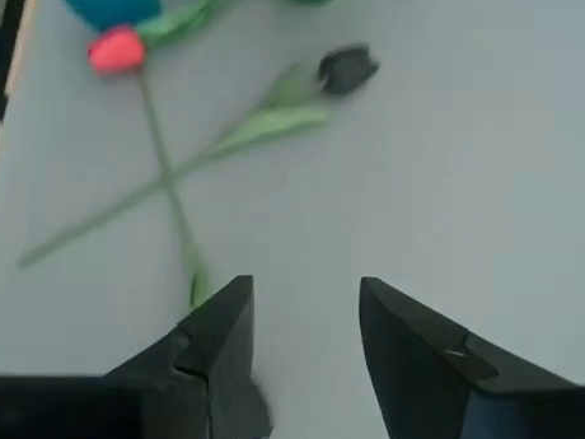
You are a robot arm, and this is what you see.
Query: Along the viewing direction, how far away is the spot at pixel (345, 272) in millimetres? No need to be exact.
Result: The spot at pixel (345, 272) sits about 317mm away.
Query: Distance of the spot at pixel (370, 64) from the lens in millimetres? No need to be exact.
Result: Close to 327mm.
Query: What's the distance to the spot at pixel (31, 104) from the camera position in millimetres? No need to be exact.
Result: Estimated at 347mm.
